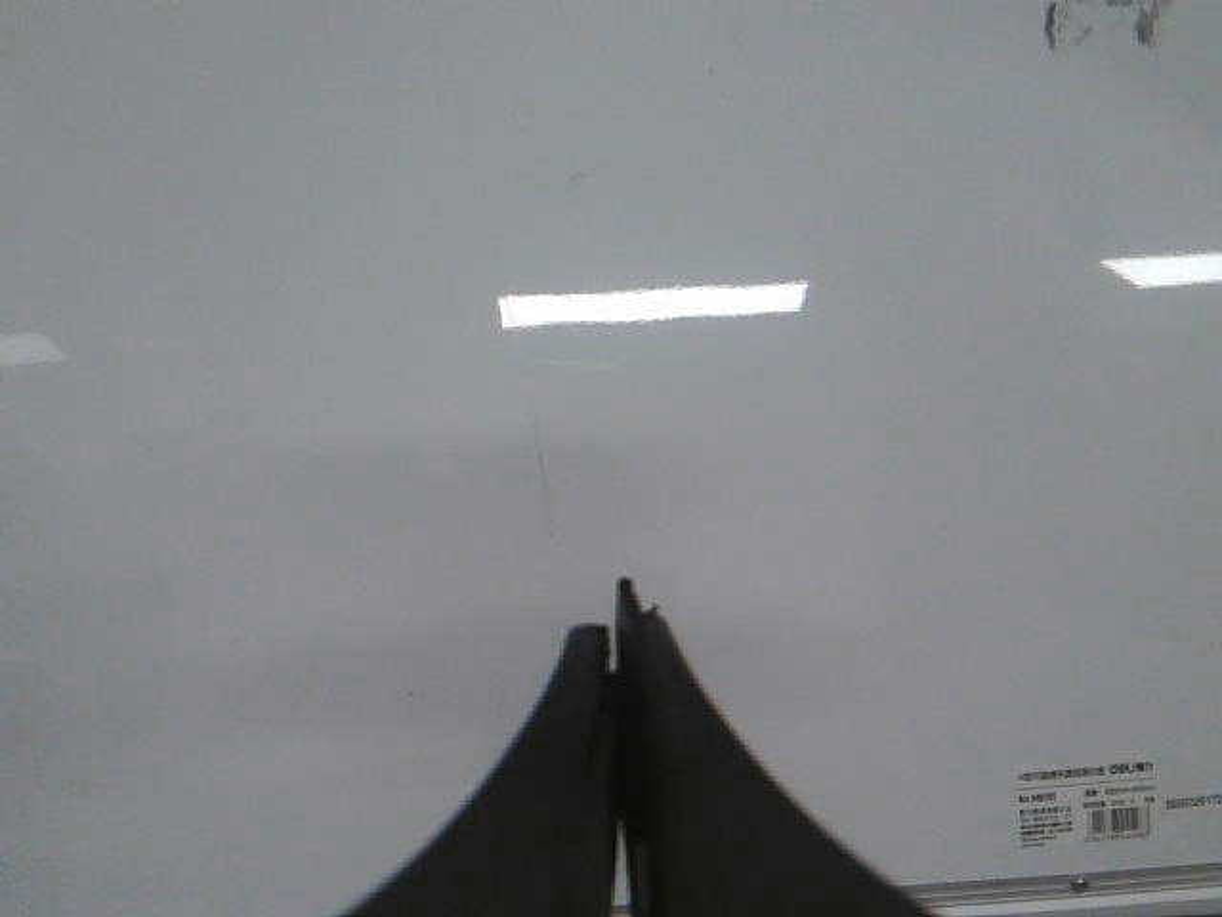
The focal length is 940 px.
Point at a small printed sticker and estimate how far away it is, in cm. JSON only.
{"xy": [1093, 803], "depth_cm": 32.0}
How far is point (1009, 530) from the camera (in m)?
0.311
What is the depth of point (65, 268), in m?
0.304
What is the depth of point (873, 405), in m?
0.308
